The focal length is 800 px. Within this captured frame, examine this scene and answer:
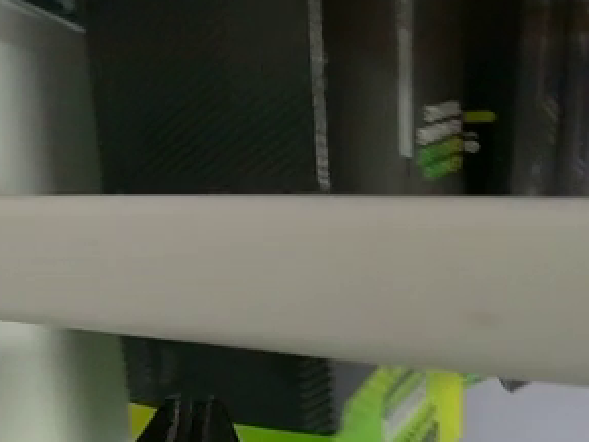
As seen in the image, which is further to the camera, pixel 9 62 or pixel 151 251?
pixel 9 62

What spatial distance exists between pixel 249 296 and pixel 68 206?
0.023 metres

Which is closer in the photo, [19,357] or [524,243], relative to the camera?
[524,243]

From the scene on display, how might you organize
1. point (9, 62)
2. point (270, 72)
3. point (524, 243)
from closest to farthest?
point (524, 243) → point (270, 72) → point (9, 62)

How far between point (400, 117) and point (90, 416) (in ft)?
0.386

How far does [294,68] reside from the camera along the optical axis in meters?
0.156

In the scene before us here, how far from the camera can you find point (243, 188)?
0.162m

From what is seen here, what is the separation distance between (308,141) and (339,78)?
0.045 ft

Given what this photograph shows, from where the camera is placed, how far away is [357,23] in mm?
165

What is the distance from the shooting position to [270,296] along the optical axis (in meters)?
0.071

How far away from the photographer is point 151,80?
0.164 m

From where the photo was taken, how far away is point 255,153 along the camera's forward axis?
0.159m

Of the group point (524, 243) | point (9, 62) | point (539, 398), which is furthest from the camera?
point (539, 398)

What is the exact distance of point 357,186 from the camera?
16.8cm

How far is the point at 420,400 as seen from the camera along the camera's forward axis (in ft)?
0.720

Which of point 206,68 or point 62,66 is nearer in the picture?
point 206,68

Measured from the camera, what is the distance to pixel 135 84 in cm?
16.5

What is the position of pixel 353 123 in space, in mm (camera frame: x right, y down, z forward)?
(11, -19, 165)

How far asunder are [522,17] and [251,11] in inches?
6.89

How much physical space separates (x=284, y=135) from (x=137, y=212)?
82mm

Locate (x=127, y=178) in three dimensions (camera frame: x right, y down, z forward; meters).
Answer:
(-0.035, -0.009, 0.169)

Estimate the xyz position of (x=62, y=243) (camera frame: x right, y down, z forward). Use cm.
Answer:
(-2.4, 0.2, 8.1)
